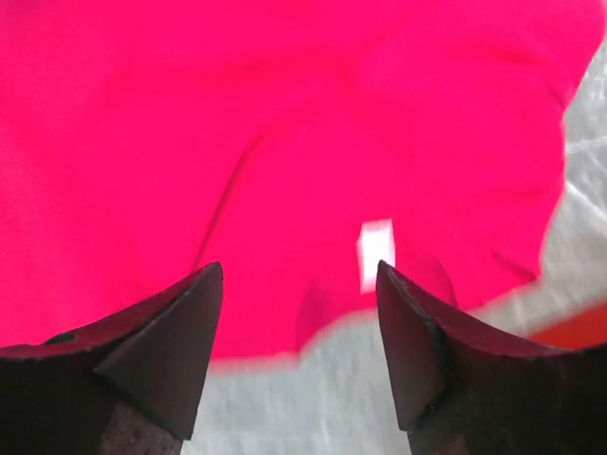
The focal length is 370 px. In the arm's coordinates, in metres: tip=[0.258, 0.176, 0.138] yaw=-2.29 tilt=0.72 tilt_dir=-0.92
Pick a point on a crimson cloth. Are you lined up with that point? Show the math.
Crimson cloth: at (239, 132)
Going straight down, the gripper lands at: (275, 220)
Gap right in the image ≈ -0.024 m
Gap up in the image ≈ 0.063 m
Image right, in the arm's axes = (cos(yaw), sin(yaw)) = (cos(-2.29), sin(-2.29)) = (-0.659, -0.752)
Image up, in the arm's axes = (-sin(yaw), cos(yaw)) = (0.752, -0.659)
Move = gap right * image right + gap up * image up = -0.024 * (-0.659, -0.752) + 0.063 * (0.752, -0.659) = (0.063, -0.023) m
New position = tip + move = (0.258, 0.176) + (0.063, -0.023) = (0.321, 0.153) m
Length of the move = sqrt(0.063^2 + (-0.023)^2) = 0.067 m
Lined up (within 0.02 m)? 0.067 >= 0.02, so no
